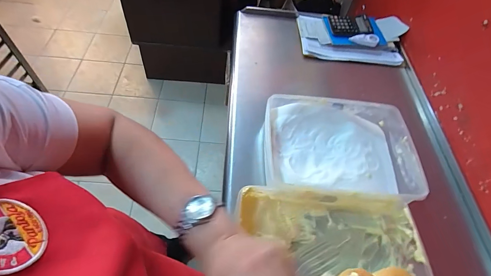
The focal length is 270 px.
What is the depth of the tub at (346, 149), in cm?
65.2
